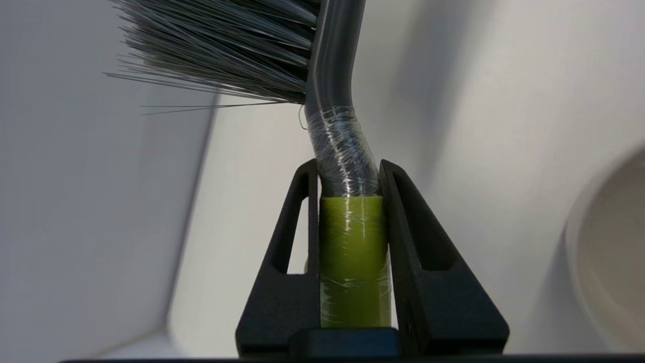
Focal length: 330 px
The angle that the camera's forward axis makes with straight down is 32 deg.
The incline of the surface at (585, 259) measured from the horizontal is 11 deg.
